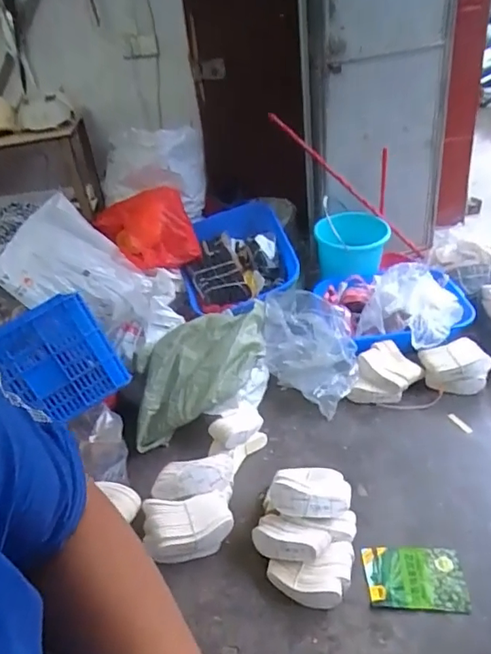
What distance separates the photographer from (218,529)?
4.867ft

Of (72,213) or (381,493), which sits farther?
(72,213)

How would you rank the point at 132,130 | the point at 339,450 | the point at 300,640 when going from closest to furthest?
the point at 300,640
the point at 339,450
the point at 132,130

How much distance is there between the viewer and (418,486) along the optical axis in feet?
5.604

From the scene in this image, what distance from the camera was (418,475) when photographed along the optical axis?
1.747 meters

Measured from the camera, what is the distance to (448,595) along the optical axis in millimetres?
1354

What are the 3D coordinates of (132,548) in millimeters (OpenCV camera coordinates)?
(-79, 154, 361)

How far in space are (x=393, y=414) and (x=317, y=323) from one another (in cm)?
46.2

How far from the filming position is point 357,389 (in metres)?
2.006

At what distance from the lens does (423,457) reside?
181.2 centimetres

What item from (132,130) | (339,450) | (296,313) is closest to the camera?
(339,450)

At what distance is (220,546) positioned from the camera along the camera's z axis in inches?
59.70

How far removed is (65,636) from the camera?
1.045 feet

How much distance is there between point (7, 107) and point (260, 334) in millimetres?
1475

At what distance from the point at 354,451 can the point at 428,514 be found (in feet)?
1.086

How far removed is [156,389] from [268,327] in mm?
558

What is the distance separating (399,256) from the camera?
279.6 cm

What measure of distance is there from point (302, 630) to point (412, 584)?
0.318 meters

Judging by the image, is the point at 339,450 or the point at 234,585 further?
the point at 339,450

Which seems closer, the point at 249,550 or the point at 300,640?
the point at 300,640

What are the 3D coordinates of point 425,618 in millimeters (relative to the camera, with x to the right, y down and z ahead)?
(459, 746, 1317)

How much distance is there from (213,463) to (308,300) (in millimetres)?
820

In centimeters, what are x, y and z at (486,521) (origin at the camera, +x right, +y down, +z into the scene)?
(73.6, 59.5, 157.5)
